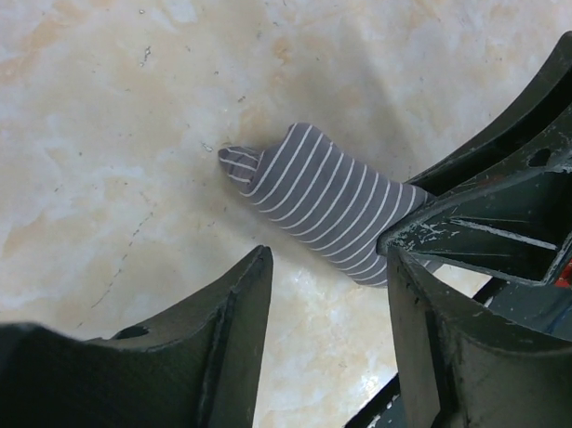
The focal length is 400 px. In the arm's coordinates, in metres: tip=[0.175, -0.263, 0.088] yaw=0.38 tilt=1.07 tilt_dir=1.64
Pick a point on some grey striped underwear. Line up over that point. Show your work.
Grey striped underwear: pixel (325, 198)
Going straight down, the gripper lands at: (259, 255)
Error right in the picture ~ 0.011 m
Error up in the picture ~ 0.026 m
Picture right, in the arm's axes = (cos(yaw), sin(yaw)) = (cos(0.38), sin(0.38)) = (0.929, 0.371)
Picture up, in the arm's axes = (-sin(yaw), cos(yaw)) = (-0.371, 0.929)
Move = error right * picture right + error up * picture up = 0.011 * (0.929, 0.371) + 0.026 * (-0.371, 0.929) = (0.001, 0.028) m
Target = tip + move = (0.175, -0.263) + (0.001, 0.028) = (0.176, -0.235) m
Length of the move = sqrt(0.001**2 + 0.028**2) = 0.028 m
Lined up before the move (within 0.02 m)? 0.028 >= 0.02, so no
